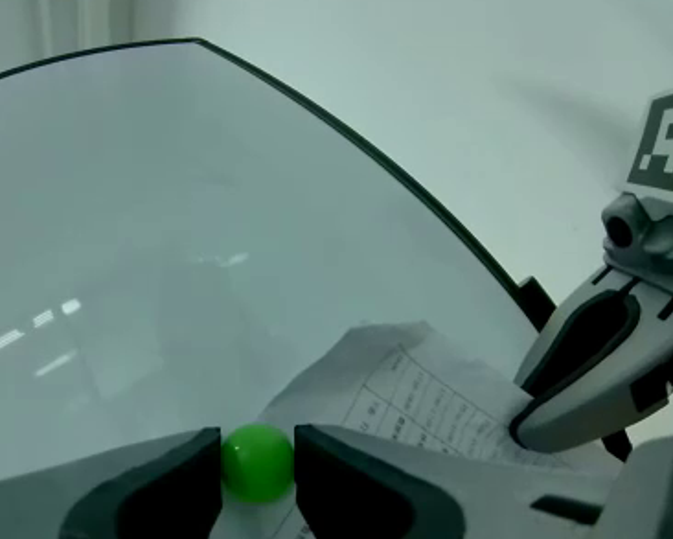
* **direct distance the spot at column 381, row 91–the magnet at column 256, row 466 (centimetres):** 34.7
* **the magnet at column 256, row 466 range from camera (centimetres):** 9.2
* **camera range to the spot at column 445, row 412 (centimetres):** 14.1
